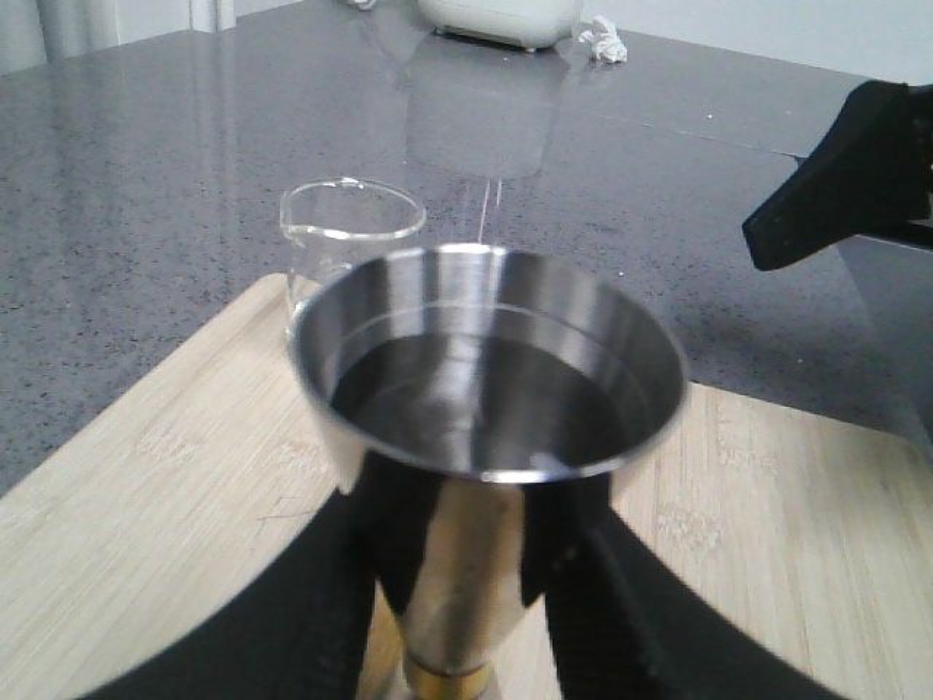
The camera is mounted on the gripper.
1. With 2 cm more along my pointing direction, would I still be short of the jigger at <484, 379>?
No
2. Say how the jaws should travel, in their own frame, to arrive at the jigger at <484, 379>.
0.3 cm right, 2.1 cm up, 1.0 cm forward
